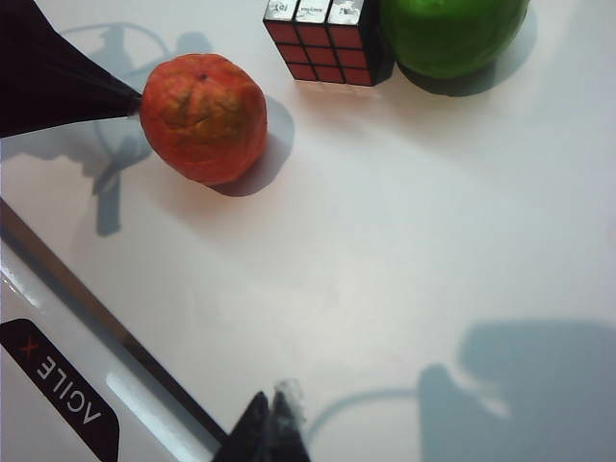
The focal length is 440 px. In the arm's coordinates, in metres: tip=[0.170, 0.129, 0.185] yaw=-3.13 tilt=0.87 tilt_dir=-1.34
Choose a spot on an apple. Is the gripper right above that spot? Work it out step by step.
Apple: at (452, 33)
Spot straight below the gripper: (371, 379)
Gap right in the picture ≈ 0.051 m
Gap up in the picture ≈ 0.163 m
Picture right, in the arm's axes = (cos(yaw), sin(yaw)) = (cos(-3.13), sin(-3.13)) = (-1.000, -0.012)
Picture up, in the arm's axes = (-sin(yaw), cos(yaw)) = (0.012, -1.000)
Move = gap right × picture right + gap up × picture up = 0.051 × (-1.000, -0.012) + 0.163 × (0.012, -1.000) = (-0.049, -0.164) m
New position = tip + move = (0.170, 0.129) + (-0.049, -0.164) = (0.121, -0.035) m
Length of the move = √((-0.049)² + (-0.164)²) = 0.171 m
Lined up (within 0.02 m)? 0.171 ≥ 0.02, so no
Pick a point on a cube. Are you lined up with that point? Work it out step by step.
Cube: at (327, 43)
Spot straight below the gripper: (371, 379)
Gap right in the picture ≈ -0.015 m
Gap up in the picture ≈ 0.182 m
Picture right, in the arm's axes = (cos(yaw), sin(yaw)) = (cos(-3.13), sin(-3.13)) = (-1.000, -0.012)
Picture up, in the arm's axes = (-sin(yaw), cos(yaw)) = (0.012, -1.000)
Move = gap right × picture right + gap up × picture up = -0.015 × (-1.000, -0.012) + 0.182 × (0.012, -1.000) = (0.017, -0.182) m
New position = tip + move = (0.170, 0.129) + (0.017, -0.182) = (0.187, -0.053) m
Length of the move = √(0.017² + (-0.182)²) = 0.183 m
Lined up (within 0.02 m)? 0.183 ≥ 0.02, so no
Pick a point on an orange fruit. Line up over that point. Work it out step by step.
Orange fruit: at (204, 115)
Spot straight below the gripper: (371, 379)
Gap right in the picture ≈ -0.076 m
Gap up in the picture ≈ 0.131 m
Picture right, in the arm's axes = (cos(yaw), sin(yaw)) = (cos(-3.13), sin(-3.13)) = (-1.000, -0.012)
Picture up, in the arm's axes = (-sin(yaw), cos(yaw)) = (0.012, -1.000)
Move = gap right × picture right + gap up × picture up = -0.076 × (-1.000, -0.012) + 0.131 × (0.012, -1.000) = (0.078, -0.130) m
New position = tip + move = (0.170, 0.129) + (0.078, -0.130) = (0.248, -0.001) m
Length of the move = √(0.078² + (-0.130)²) = 0.152 m
Lined up already (within 0.02 m)? 0.152 ≥ 0.02, so no
